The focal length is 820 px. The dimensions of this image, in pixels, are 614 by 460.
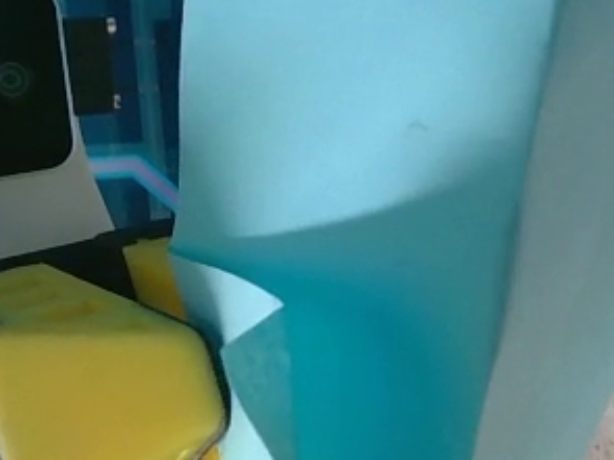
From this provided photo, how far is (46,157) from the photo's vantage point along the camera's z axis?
0.625 feet

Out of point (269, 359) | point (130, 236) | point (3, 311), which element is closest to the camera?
point (269, 359)

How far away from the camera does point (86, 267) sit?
0.173 meters

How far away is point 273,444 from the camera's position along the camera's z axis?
0.101m

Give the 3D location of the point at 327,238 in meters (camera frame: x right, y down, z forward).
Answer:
(0.002, 0.001, 0.095)

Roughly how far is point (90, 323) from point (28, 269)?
1.54 inches

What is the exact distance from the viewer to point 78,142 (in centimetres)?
19.5

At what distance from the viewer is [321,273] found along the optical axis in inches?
3.80

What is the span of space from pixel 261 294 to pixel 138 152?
2.034ft

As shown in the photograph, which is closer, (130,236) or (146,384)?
(146,384)

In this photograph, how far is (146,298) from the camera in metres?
0.161

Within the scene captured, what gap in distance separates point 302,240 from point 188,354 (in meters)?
0.029

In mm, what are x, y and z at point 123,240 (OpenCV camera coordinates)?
(-38, 2, 173)

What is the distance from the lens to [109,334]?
0.119 metres

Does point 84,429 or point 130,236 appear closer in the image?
point 84,429

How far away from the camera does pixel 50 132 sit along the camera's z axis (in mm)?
190

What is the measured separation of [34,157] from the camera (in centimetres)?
18.9

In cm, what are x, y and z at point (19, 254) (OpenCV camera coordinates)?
(-6.1, 0.6, 17.6)

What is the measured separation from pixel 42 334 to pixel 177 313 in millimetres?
36

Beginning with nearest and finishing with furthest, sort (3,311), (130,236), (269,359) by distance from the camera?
(269,359)
(3,311)
(130,236)

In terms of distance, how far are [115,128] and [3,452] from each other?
0.603 meters
